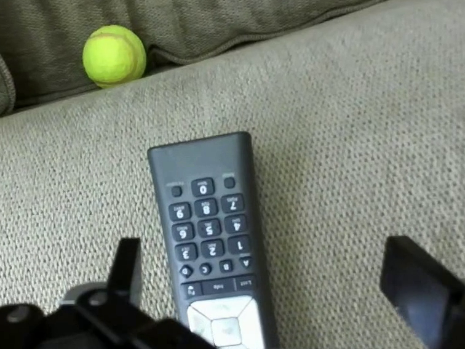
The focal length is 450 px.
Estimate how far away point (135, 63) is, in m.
0.443
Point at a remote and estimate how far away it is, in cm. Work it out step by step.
Pixel: (202, 167)
Endpoints: (168, 257), (262, 240)
Span in the image = sqrt((262 - 168)^2 + (257 - 240)^2) = 96 px
Actual span: about 4.6 cm
Depth = focal length * actual span / span in the image = 450 * 4.6 / 96 = 21.6 cm
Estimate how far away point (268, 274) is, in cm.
23.0
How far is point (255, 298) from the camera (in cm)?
21.0
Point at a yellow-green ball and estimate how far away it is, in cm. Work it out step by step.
Pixel: (115, 53)
Endpoints: (83, 63), (143, 45)
Span in the image = sqrt((143 - 83)^2 + (63 - 45)^2) = 63 px
Actual span: about 6.2 cm
Depth = focal length * actual span / span in the image = 450 * 6.2 / 63 = 44.3 cm
